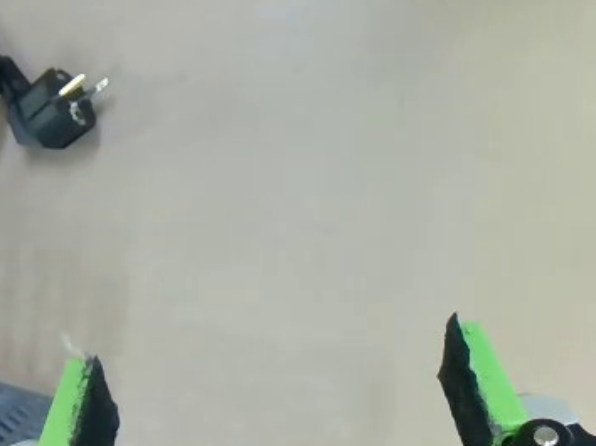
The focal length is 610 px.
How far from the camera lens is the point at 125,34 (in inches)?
11.99

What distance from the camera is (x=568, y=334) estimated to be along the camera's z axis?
32.2cm

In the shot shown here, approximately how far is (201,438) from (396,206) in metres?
0.162

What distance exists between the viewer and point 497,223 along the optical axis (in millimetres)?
318

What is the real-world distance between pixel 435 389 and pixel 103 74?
24.5 centimetres

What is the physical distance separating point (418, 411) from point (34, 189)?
23.9 cm

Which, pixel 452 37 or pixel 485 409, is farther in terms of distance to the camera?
pixel 452 37

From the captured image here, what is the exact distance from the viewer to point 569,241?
32.0cm

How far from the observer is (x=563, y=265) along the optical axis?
321mm

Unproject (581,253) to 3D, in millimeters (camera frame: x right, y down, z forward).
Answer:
(161, 18, 321)

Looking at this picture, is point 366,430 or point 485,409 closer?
point 485,409

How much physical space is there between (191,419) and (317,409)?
68mm

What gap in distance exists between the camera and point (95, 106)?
30.5 cm

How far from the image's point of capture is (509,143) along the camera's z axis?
1.040ft

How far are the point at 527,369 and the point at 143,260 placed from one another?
0.717ft

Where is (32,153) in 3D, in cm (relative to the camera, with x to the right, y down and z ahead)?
(-14.1, -3.6, 30.4)

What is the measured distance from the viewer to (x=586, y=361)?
32.3 centimetres

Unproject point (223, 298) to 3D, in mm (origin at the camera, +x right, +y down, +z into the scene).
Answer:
(-38, 39, 312)

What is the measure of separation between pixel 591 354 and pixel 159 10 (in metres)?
0.310

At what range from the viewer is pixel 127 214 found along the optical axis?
0.308 meters
